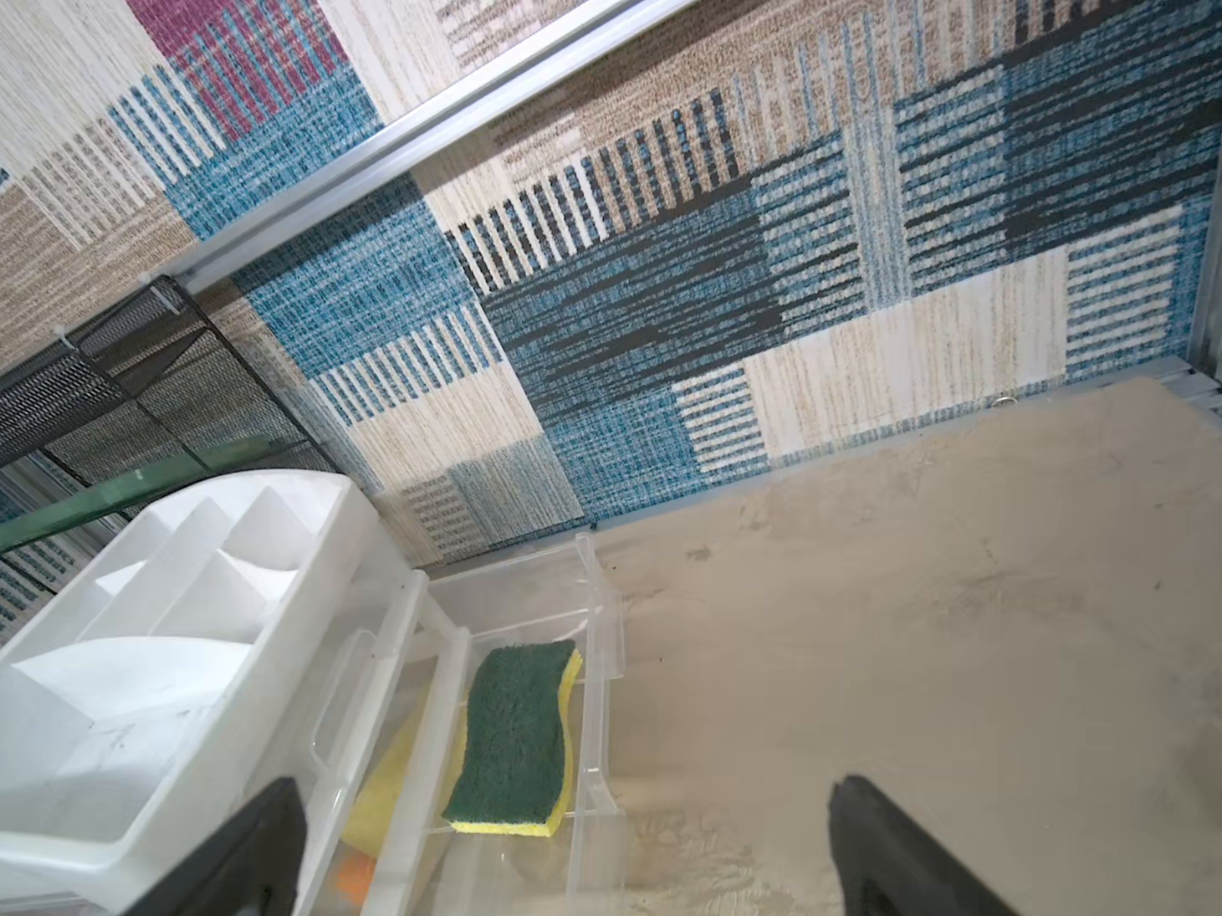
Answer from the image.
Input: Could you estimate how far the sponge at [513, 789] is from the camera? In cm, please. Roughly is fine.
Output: Roughly 32 cm from the viewpoint.
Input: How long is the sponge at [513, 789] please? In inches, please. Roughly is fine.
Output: It comes to about 4 in.
